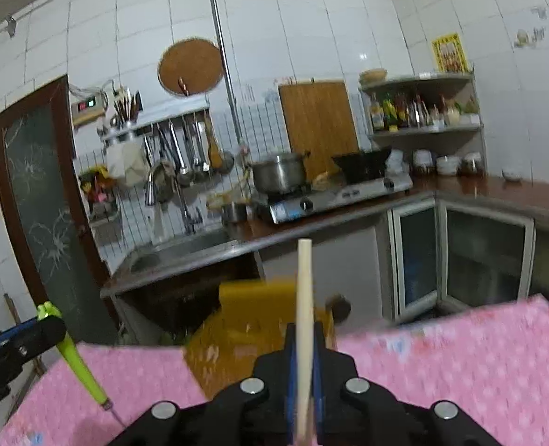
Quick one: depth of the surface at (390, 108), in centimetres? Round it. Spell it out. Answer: one hundred fifty-five centimetres
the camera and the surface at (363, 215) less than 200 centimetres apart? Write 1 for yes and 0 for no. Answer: 1
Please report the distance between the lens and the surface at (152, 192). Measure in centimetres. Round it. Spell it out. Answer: one hundred fifteen centimetres
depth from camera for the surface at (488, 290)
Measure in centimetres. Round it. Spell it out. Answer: one hundred four centimetres
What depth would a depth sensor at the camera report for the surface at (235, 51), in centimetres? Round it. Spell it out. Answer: one hundred forty-three centimetres
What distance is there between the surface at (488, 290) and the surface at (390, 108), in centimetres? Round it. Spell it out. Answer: one hundred seventeen centimetres
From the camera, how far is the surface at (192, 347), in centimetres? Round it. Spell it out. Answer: twenty-eight centimetres
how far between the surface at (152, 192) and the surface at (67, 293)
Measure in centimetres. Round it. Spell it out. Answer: ninety-seven centimetres
